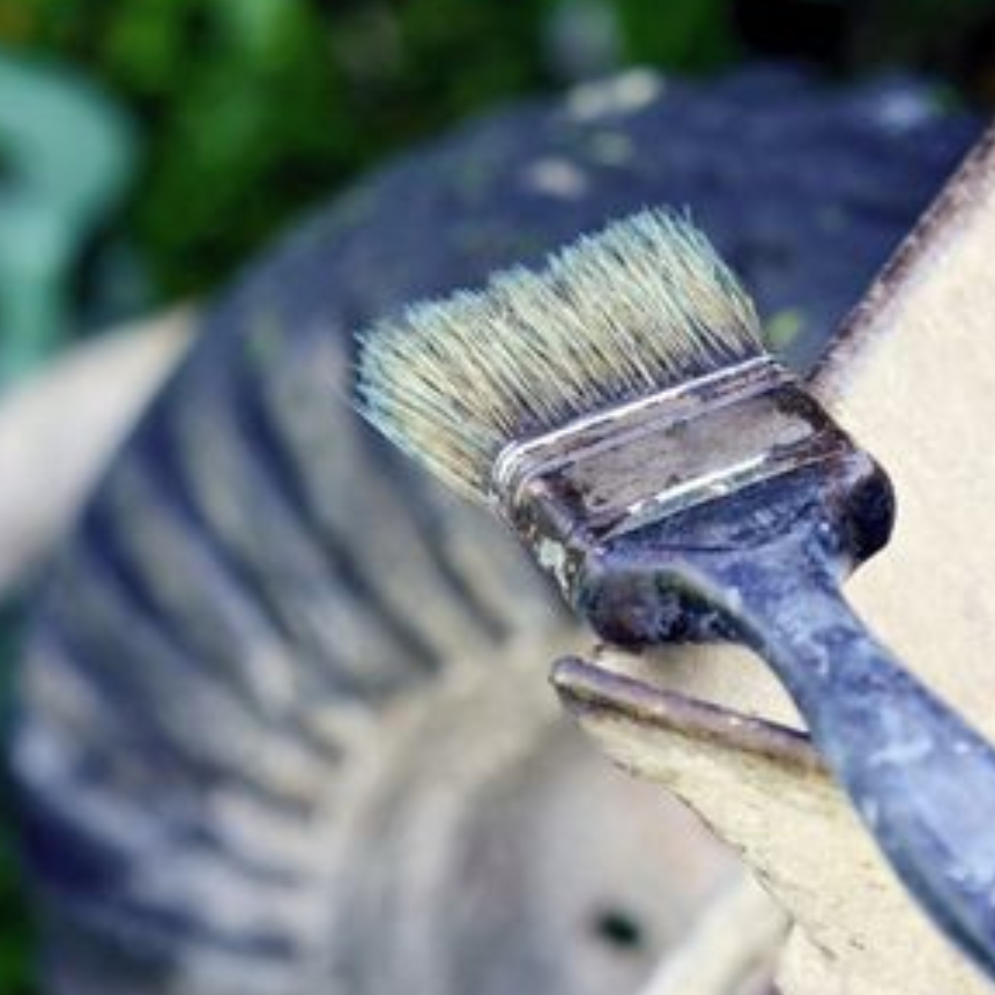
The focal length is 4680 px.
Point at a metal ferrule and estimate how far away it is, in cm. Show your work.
Location: (656, 459)
Endpoints: (504, 518), (812, 400)
Span in the image = √((812 - 504)² + (518 - 400)²) = 330 px
Physical span ≈ 6.3 cm
Depth = focal length · physical span / span in the image = 4680 · 6.3 / 330 = 89.3 cm
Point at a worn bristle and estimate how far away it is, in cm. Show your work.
Location: (552, 344)
Endpoints: (362, 414), (733, 275)
Span in the image = √((733 - 362)² + (414 - 275)²) = 396 px
Physical span ≈ 7.9 cm
Depth = focal length · physical span / span in the image = 4680 · 7.9 / 396 = 93.4 cm
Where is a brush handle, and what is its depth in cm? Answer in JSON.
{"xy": [941, 799], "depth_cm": 79.0}
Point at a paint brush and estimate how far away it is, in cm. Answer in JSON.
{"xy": [743, 559], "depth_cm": 85.0}
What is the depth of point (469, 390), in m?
0.924
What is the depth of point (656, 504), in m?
0.874
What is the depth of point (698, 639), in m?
0.856
